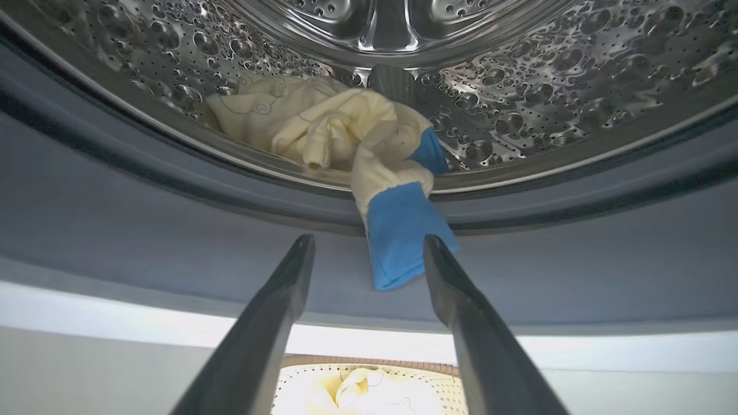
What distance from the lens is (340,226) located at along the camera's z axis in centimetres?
19.0

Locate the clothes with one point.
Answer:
(322, 126)

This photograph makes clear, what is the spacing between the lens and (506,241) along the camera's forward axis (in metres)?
0.161

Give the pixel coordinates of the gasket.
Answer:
(115,230)

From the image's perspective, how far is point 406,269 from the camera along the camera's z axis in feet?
0.484

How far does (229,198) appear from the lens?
166mm

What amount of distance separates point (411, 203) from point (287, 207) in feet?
0.261

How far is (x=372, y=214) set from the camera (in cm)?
16.5

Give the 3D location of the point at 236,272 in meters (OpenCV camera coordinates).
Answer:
(-0.068, 0.037, 0.146)

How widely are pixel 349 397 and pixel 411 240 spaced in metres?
0.340

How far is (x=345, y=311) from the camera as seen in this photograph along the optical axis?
0.159m

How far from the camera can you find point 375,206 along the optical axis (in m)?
0.165

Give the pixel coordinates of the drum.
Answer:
(536, 87)

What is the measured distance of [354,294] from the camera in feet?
0.540

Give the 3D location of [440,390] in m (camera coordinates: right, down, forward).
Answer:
(0.091, 0.241, 0.356)
